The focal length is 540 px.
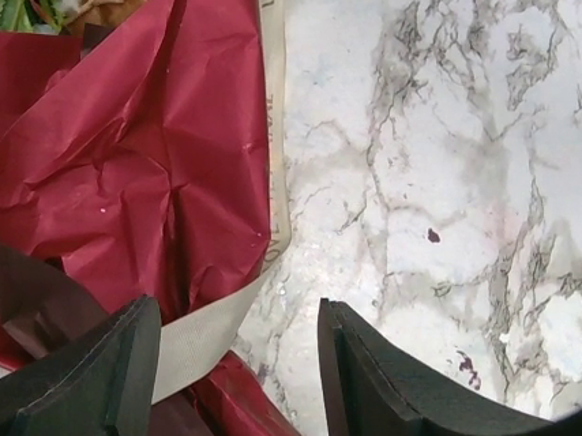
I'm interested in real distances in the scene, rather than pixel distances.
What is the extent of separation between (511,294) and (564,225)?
0.237 ft

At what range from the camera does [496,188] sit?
1.194 feet

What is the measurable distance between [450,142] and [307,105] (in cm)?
10.1

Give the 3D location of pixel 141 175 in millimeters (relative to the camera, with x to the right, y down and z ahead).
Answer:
(-64, -18, 224)

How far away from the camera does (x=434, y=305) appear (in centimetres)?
32.2

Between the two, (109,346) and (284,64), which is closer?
(109,346)

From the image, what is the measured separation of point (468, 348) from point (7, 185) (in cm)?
26.4

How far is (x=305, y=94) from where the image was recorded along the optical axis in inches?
13.13

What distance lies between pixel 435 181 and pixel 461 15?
5.35 inches

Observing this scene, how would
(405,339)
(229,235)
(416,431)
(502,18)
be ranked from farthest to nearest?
(502,18), (405,339), (229,235), (416,431)

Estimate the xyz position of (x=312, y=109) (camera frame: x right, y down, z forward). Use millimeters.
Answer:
(13, -66, 332)

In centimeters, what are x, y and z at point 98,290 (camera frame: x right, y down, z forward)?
(-7.7, 2.9, 20.7)

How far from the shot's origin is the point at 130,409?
0.116 meters

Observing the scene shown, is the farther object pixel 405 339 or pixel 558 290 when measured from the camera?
pixel 558 290

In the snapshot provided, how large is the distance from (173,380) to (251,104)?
12.7cm

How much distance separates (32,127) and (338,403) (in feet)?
0.542

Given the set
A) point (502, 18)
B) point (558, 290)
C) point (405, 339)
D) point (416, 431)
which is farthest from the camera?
point (502, 18)

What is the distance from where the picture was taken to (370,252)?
317 millimetres

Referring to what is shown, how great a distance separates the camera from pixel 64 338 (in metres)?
0.208

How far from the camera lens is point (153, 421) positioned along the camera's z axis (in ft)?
0.649

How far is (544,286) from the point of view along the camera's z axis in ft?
1.164

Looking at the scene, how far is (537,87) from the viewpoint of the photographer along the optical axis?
404 mm

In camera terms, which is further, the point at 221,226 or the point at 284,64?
the point at 284,64
